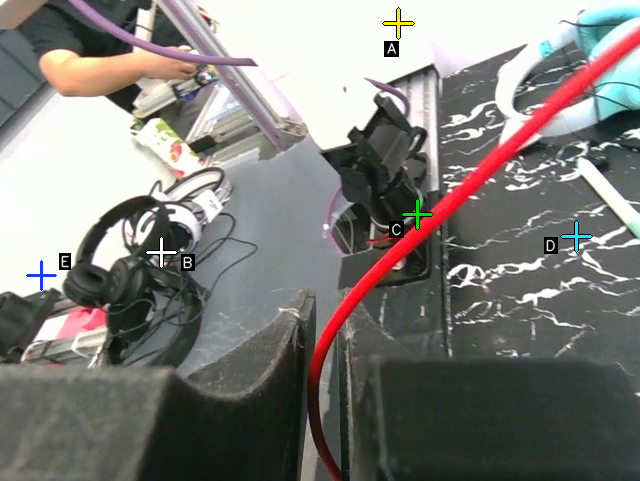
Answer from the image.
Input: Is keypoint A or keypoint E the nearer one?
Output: Of keypoint A and keypoint E, the lower depth value goes to keypoint A.
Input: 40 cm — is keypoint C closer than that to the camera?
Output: no
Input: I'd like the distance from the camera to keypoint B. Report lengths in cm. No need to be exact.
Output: In camera coordinates, keypoint B has a depth of 70 cm.
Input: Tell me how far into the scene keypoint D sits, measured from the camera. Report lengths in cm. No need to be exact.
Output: Relative to the camera, keypoint D sits at a depth of 38 cm.
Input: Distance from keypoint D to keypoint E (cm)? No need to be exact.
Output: Straight-line distance, keypoint E to keypoint D: 143 cm.
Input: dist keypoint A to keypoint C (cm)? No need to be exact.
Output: Keypoint C lies at a distance from keypoint A of about 34 cm.
